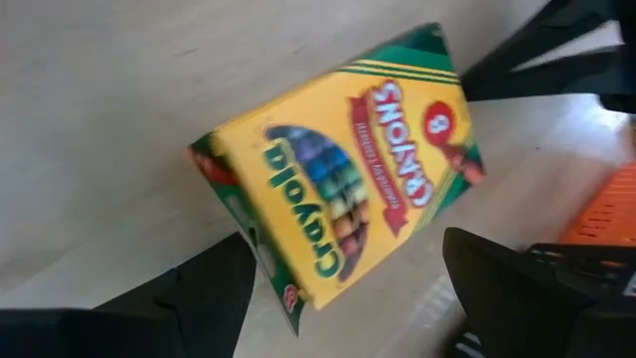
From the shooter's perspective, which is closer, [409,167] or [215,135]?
[215,135]

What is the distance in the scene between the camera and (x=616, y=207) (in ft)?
0.59

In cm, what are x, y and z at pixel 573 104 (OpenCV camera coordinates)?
(13.1, -4.0, 16.5)

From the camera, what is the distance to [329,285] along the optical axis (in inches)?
3.73

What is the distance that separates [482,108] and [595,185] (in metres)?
0.11

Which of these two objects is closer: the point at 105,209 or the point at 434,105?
the point at 105,209

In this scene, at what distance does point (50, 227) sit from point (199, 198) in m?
0.03

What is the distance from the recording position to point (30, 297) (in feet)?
0.24

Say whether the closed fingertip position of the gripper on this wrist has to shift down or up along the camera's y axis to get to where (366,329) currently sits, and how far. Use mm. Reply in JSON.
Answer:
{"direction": "down", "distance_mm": 37}

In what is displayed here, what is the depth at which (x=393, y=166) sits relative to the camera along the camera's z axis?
10.1 centimetres

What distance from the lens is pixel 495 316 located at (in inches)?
3.18

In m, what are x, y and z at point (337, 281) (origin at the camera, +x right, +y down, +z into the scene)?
(0.005, 0.030, 0.096)

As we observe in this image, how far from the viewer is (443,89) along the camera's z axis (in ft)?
0.35

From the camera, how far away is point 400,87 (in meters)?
0.10

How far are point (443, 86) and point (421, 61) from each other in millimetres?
12

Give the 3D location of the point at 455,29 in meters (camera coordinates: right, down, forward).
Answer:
(0.051, -0.057, 0.120)

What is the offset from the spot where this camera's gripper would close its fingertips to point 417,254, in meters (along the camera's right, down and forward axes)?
(0.029, 0.010, 0.019)

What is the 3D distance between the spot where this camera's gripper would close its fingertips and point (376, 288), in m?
0.03

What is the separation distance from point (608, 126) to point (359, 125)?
180mm

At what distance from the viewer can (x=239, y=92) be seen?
0.09 metres

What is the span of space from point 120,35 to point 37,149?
0.104 feet

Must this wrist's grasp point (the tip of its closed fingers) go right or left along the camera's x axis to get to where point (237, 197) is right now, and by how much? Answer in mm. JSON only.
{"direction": "left", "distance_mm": 32}

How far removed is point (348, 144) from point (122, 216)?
6.2cm

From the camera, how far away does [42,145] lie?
0.232 ft
